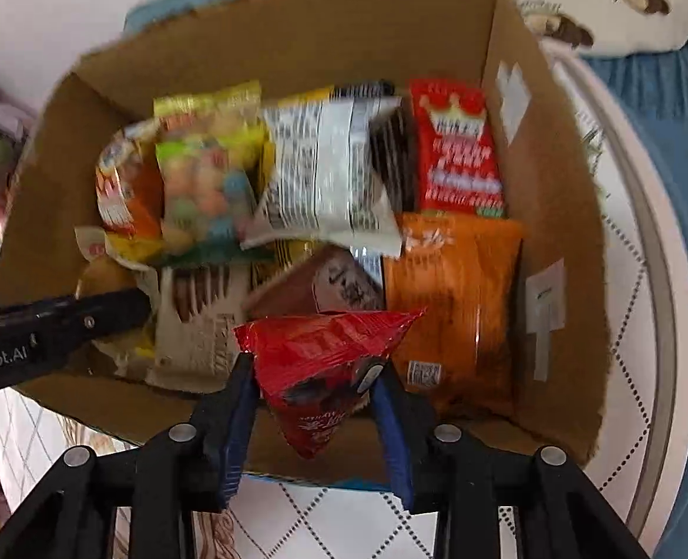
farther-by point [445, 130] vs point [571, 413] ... 9.7 cm
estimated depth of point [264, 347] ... 10.0 cm
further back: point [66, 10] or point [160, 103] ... point [66, 10]
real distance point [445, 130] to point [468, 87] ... 5.2 cm
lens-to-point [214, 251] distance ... 19.5 cm
